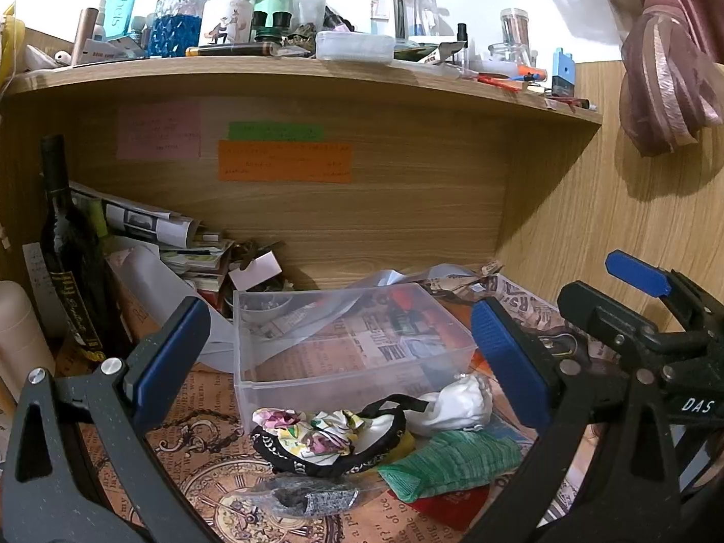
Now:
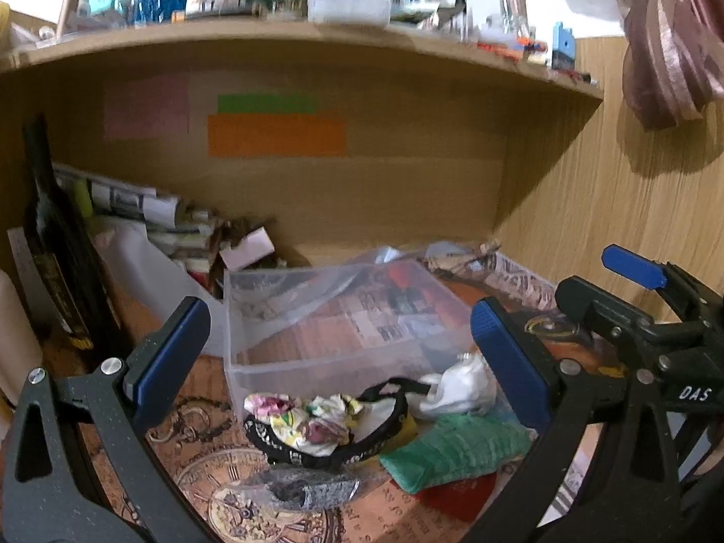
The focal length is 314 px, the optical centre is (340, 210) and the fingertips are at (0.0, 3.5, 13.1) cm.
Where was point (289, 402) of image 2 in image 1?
[295, 416]
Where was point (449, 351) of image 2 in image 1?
[448, 370]
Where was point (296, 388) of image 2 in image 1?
[301, 403]
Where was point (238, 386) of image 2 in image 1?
[246, 400]
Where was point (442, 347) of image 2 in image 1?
[441, 367]
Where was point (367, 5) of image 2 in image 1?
[372, 44]
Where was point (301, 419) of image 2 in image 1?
[305, 432]
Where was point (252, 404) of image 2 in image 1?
[261, 417]
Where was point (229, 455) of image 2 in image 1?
[236, 465]
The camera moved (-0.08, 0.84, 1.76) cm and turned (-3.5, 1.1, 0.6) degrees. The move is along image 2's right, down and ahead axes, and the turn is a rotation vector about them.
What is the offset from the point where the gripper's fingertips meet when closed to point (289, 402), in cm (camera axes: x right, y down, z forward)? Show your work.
Same point in image 1: (295, 416)
Lens distortion: too large to triangulate
Depth by eye ~ 17.9 cm
Right of the camera ~ -3.4 cm
Down from the camera ~ 12.8 cm
Offset = (right, down, depth) - fingertips = (-3.4, 12.8, 17.9) - (0.0, 3.5, 13.1) = (-3.4, 9.3, 4.8) cm
Between the fingers? no
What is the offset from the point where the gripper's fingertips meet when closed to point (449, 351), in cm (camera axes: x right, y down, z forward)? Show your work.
Same point in image 1: (448, 370)
Lens distortion: too large to triangulate
Depth by eye ~ 28.9 cm
Right of the camera ~ 11.4 cm
Down from the camera ~ 14.7 cm
Offset = (right, down, depth) - fingertips = (11.4, 14.7, 28.9) - (0.0, 3.5, 13.1) = (11.4, 11.2, 15.8) cm
Between the fingers? no
